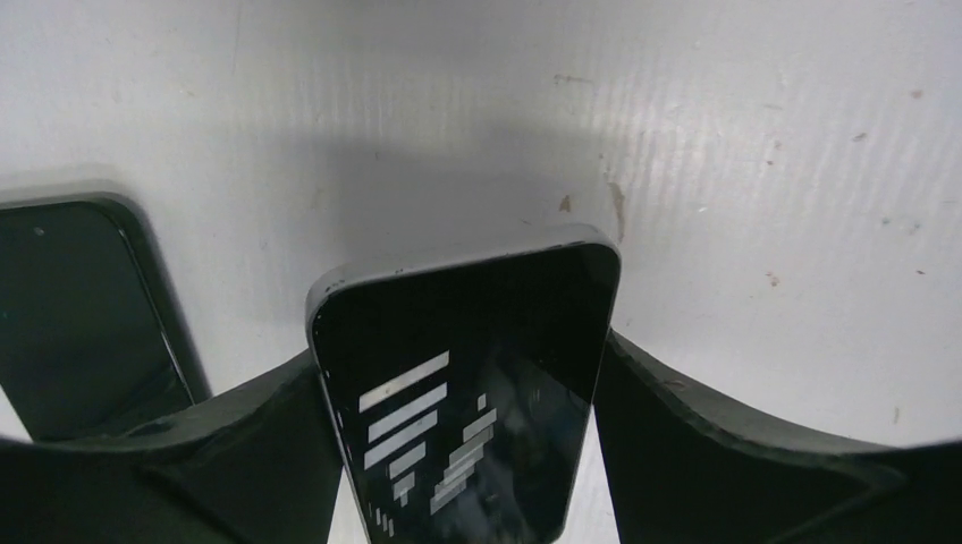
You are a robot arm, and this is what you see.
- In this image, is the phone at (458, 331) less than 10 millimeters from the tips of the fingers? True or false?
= false
